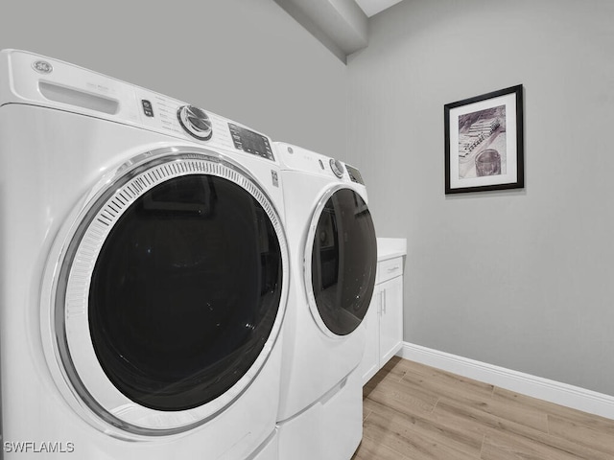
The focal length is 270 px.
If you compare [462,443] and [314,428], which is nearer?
[314,428]

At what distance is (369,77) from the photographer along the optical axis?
2238mm

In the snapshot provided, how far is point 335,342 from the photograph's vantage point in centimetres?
89

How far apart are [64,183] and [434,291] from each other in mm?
2040

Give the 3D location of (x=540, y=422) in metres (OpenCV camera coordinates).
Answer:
(1.18, 0.97, 1.35)

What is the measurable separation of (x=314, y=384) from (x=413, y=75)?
2167 mm

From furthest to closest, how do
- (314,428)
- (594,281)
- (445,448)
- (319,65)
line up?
(319,65) > (594,281) > (445,448) > (314,428)

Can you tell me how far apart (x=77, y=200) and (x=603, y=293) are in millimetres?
2174

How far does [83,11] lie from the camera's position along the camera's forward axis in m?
1.02

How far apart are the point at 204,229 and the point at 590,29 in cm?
221

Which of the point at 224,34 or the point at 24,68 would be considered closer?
the point at 24,68

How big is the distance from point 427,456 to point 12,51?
1707mm

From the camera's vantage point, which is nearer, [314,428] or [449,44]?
[314,428]

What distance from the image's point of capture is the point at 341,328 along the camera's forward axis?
90cm

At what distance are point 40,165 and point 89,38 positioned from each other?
41.7 inches

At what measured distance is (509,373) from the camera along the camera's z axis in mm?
1627

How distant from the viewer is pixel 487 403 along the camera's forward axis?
4.89 feet

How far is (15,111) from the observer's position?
35 centimetres

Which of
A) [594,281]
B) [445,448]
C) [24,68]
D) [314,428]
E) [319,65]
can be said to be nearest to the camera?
[24,68]

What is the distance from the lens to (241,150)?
0.62 m

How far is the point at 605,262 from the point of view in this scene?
139 cm

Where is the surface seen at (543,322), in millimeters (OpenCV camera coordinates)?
(1370, 536, 1548)

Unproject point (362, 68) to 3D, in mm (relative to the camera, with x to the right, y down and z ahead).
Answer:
(472, -1384, 2287)
